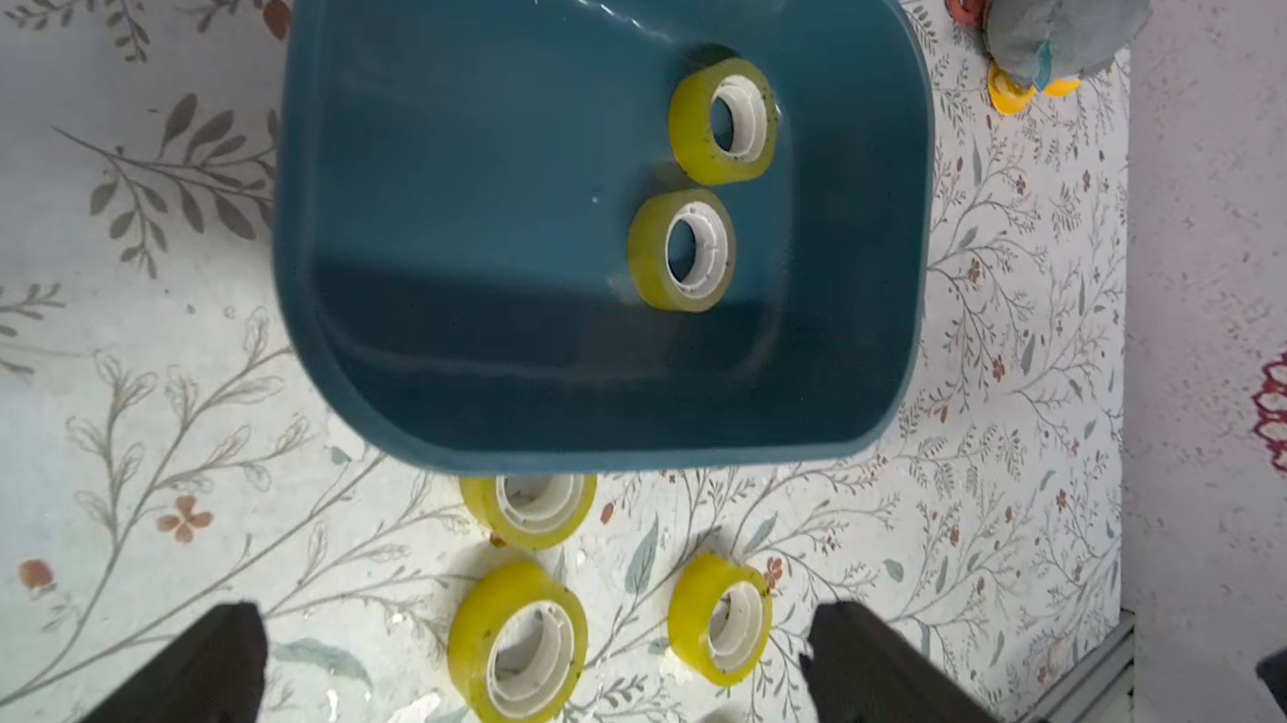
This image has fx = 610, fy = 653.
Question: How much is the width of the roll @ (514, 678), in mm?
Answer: 53

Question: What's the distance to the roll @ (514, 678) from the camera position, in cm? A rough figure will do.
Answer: 22

